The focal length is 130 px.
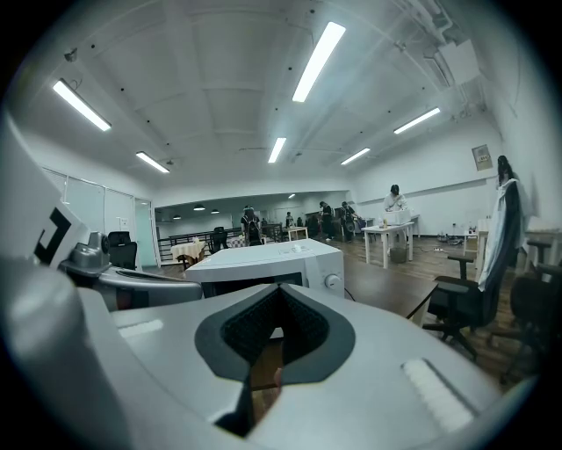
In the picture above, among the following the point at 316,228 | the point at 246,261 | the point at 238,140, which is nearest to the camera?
the point at 246,261

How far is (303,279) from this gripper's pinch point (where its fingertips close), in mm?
260

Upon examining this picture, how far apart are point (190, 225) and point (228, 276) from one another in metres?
5.614

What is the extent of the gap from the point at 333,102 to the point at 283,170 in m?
2.940

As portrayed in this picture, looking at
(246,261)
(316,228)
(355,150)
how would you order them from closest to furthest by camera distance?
(246,261) → (355,150) → (316,228)

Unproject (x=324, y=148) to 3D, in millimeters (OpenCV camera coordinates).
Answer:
(1459, -2496, 4089)

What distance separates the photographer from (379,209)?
13.899ft

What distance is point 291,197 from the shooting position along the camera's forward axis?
5.411m

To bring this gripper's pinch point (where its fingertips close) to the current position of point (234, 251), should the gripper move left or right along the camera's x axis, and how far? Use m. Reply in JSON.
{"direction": "left", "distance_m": 0.187}

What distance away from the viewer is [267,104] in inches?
92.85

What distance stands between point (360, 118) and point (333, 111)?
35.01 inches

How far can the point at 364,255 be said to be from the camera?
291.2cm

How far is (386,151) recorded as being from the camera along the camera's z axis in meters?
3.584

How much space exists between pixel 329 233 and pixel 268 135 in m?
4.074

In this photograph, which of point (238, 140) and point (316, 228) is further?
point (316, 228)

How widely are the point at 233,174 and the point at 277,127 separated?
223.7 cm

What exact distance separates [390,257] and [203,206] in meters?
6.054

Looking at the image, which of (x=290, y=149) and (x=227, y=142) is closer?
(x=227, y=142)

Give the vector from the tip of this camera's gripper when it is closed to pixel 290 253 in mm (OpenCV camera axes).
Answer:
(32, 43, 282)

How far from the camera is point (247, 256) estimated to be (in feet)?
1.376

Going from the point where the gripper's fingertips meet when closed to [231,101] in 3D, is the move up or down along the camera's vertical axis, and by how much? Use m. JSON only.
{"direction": "up", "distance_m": 2.585}

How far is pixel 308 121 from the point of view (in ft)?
9.721

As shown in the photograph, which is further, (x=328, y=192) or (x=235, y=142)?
(x=328, y=192)

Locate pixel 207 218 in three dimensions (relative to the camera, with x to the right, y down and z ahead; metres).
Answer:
(-2.924, -0.114, 4.864)

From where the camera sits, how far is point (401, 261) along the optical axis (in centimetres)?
199.0

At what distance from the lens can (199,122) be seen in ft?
8.201

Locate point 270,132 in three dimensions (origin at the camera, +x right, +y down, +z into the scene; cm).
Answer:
(-32.6, -250.0, 332.3)
